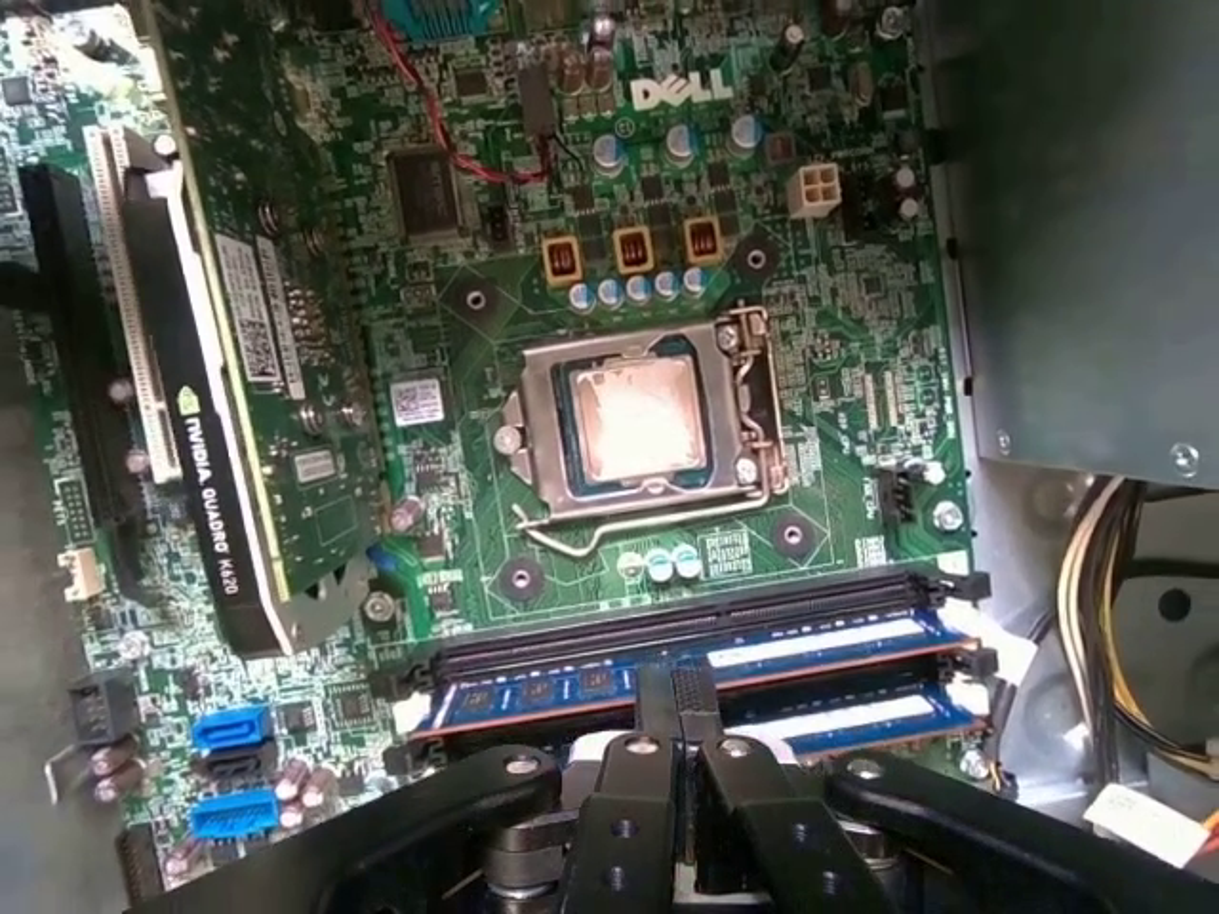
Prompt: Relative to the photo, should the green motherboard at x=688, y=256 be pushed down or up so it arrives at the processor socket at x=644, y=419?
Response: Down

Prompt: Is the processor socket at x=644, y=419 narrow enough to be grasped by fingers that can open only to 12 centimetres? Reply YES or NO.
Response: YES

